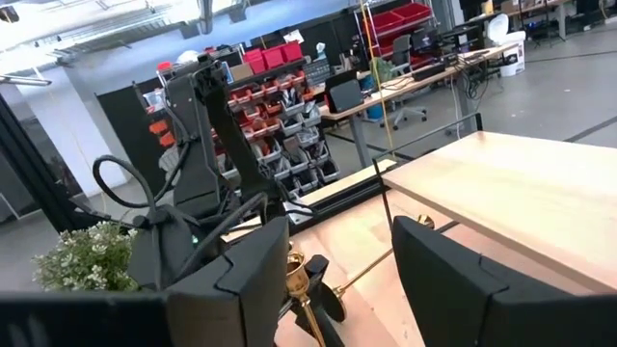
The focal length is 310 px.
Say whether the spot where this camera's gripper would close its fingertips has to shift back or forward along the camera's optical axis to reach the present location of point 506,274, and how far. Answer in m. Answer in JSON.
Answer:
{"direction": "back", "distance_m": 0.044}

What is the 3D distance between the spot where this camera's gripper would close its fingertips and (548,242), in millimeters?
241

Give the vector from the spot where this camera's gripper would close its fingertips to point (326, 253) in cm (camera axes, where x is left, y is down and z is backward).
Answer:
(-2.2, 13.4, -50.8)

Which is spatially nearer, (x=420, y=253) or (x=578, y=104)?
(x=420, y=253)

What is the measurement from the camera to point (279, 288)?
0.286 feet

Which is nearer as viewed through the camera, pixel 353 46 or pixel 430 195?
pixel 430 195

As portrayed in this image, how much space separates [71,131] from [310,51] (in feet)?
12.491

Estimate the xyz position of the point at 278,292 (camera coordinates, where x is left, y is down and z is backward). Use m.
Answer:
(0.009, 0.032, -0.086)

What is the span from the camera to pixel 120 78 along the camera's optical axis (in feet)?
15.265

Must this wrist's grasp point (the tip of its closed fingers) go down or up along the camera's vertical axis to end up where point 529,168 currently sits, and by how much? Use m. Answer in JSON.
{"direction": "up", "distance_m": 0.028}

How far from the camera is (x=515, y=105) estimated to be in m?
3.584

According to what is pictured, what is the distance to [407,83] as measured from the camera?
2647 mm

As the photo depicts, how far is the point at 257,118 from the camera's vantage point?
2.358 metres

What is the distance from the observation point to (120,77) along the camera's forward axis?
4.653m

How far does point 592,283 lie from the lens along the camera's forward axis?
0.703 feet

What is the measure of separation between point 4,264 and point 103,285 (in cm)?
442.2

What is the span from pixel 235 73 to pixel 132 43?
338.1 cm

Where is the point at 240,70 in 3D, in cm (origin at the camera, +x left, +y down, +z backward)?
(50.5, -76.2, -225.8)

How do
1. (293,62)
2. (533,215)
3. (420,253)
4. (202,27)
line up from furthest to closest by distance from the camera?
(202,27)
(293,62)
(533,215)
(420,253)

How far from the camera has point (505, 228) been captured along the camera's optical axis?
28.8cm

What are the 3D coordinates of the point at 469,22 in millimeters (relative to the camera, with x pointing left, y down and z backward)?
(-2485, -2396, -4833)

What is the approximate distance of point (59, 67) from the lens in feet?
14.542

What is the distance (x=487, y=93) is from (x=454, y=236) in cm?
474.9

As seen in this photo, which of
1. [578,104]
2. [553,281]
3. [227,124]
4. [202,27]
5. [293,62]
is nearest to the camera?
[553,281]

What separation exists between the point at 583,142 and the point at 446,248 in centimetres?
307.1

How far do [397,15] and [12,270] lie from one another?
5.988 metres

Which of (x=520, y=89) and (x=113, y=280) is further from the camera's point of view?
(x=520, y=89)
